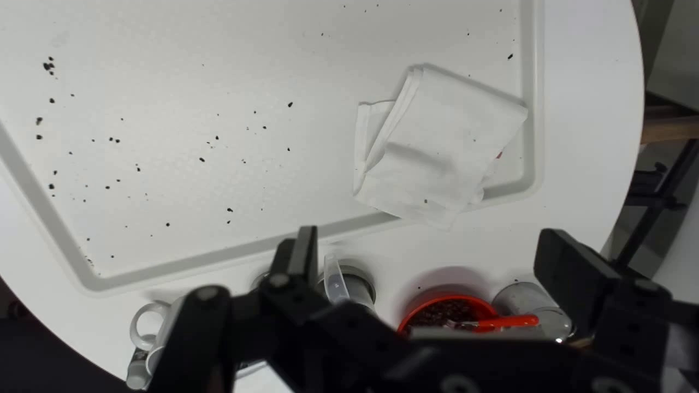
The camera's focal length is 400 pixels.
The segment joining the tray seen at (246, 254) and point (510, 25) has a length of 0.443 meters.
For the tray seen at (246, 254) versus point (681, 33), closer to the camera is the tray seen at (246, 254).
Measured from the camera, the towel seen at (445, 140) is 0.502 meters away.
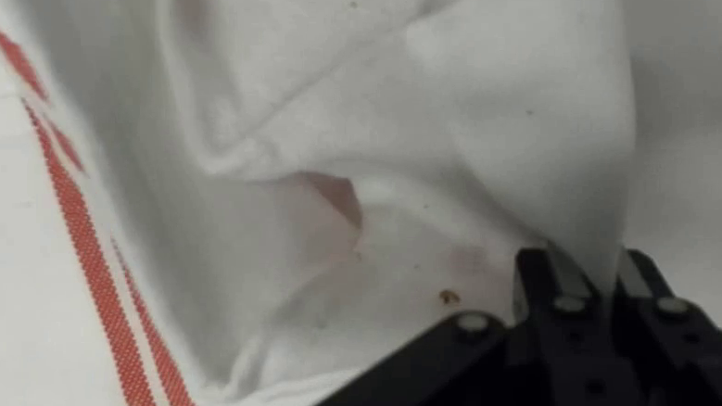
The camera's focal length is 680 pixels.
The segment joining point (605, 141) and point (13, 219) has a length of 0.206 meters.
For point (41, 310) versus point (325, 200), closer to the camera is point (325, 200).
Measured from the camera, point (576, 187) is 0.155 meters away.
